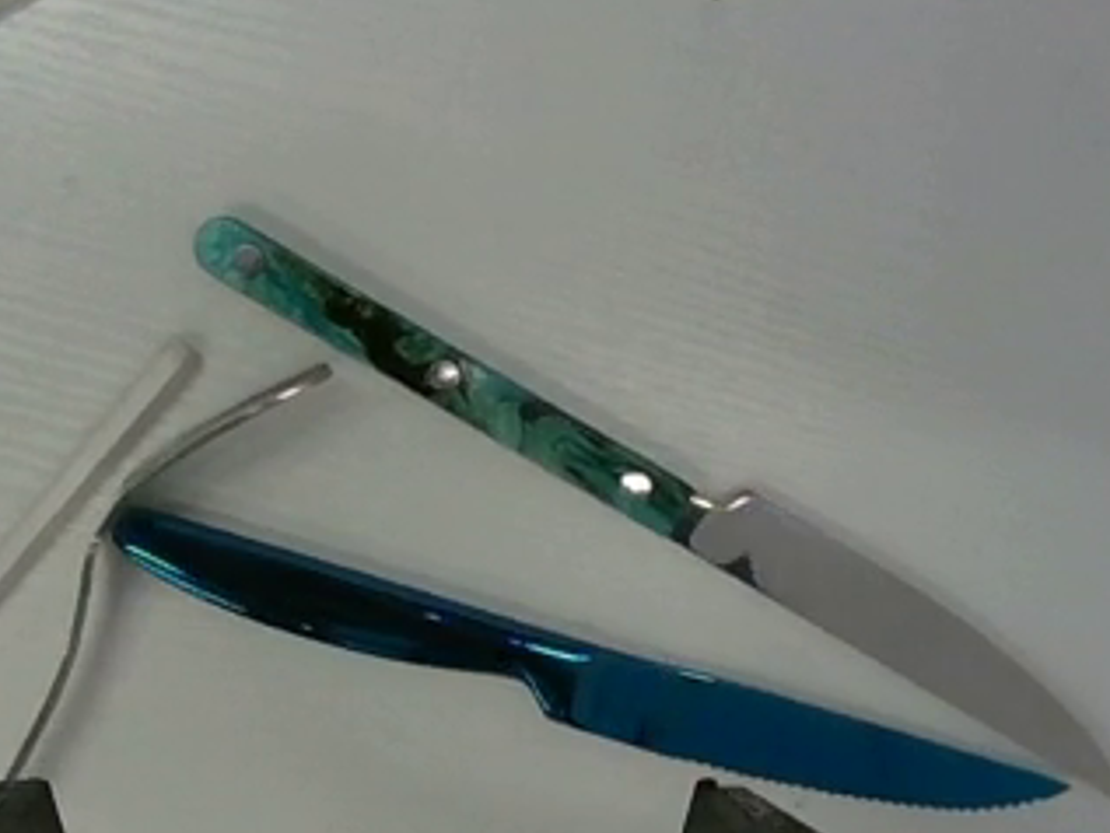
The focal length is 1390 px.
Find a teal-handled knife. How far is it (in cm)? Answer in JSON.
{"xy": [744, 537], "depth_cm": 29.4}
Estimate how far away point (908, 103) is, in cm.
27.7
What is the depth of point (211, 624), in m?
0.301
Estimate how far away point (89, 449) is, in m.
0.291
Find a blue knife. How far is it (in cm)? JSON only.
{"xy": [649, 705], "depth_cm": 30.1}
